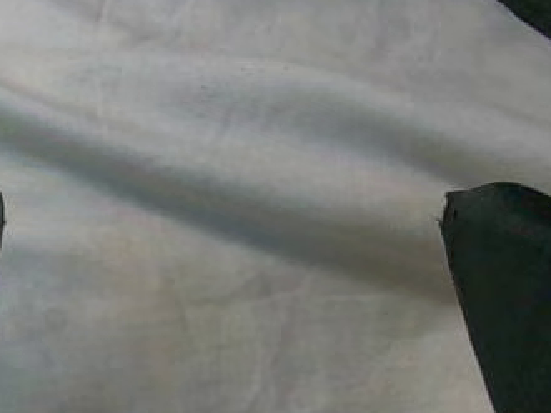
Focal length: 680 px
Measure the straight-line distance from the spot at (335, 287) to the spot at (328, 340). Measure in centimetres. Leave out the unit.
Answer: 1.2
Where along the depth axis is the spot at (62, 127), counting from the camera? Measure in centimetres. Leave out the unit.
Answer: 15.6
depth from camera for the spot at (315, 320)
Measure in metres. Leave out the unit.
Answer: 0.153
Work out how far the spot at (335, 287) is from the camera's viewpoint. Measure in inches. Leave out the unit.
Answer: 6.0
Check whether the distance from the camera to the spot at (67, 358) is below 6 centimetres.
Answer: nope
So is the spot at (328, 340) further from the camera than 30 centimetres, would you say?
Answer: nope
